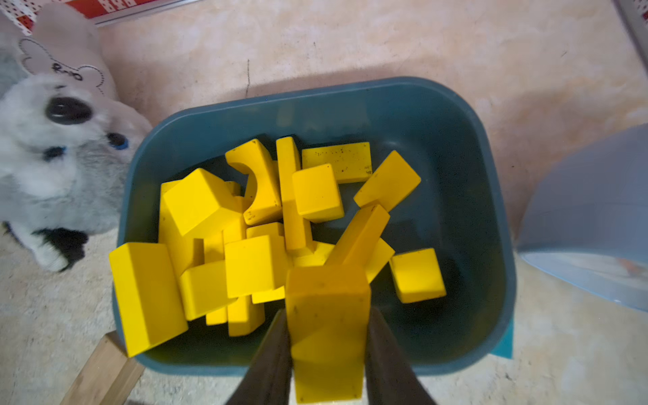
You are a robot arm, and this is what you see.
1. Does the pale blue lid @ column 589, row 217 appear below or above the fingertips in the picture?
above
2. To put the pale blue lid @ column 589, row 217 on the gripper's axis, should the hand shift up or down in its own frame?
up
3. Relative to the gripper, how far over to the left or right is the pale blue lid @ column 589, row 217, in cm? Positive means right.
13.8
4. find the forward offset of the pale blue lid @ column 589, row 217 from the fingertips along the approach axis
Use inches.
1.6
